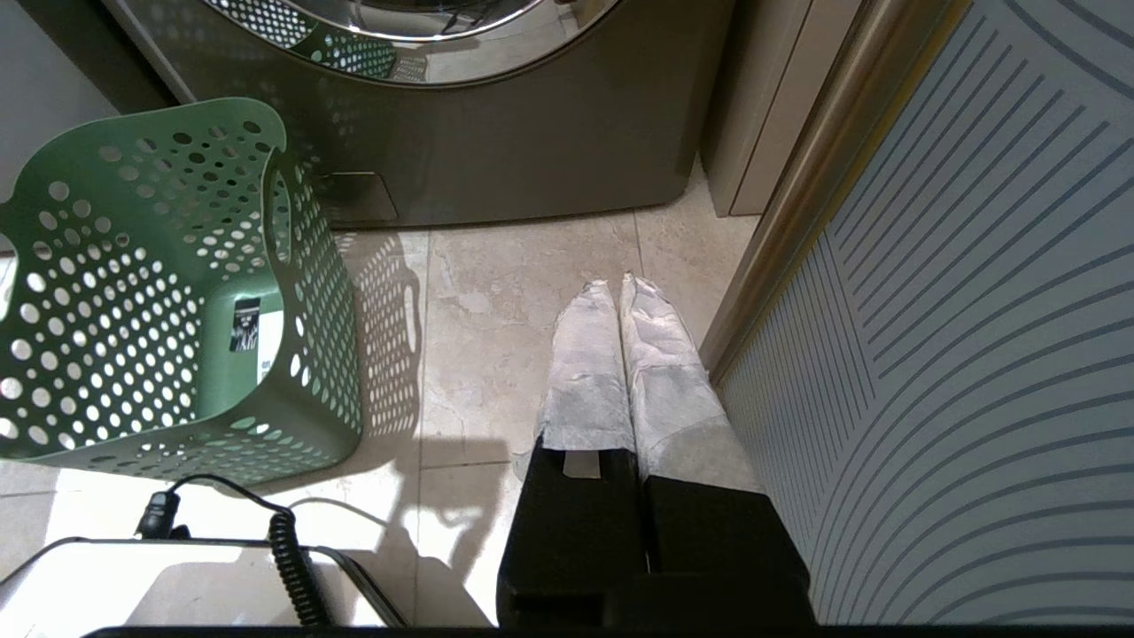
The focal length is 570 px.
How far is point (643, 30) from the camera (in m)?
0.633
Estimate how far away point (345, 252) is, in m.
0.909
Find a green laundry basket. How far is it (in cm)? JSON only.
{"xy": [133, 265], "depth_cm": 71.0}
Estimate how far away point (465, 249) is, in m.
0.906
